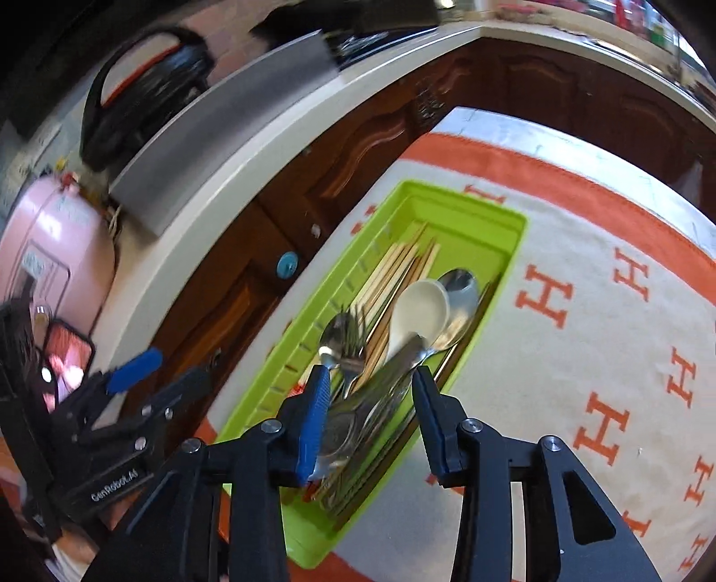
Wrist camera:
Measure the white spoon at (x=419, y=309) to the spot at (x=313, y=239), straight line. (in centimeters) Return JSON.
=> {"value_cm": 27.1}
the spot at (x=313, y=239) further than 90 centimeters from cam
Return JSON.
=> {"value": false}
Which of the spot at (x=181, y=308) or the white spoon at (x=419, y=309) is the shorter distance from the camera? Return JSON.
=> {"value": "white spoon at (x=419, y=309)"}
Range to the spot at (x=294, y=459) (centimeters)? Return JSON.
=> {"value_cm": 6.7}
Say which is nearer to the lens: the spot at (x=469, y=303) or the spot at (x=469, y=190). Return JSON.
=> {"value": "spot at (x=469, y=303)"}
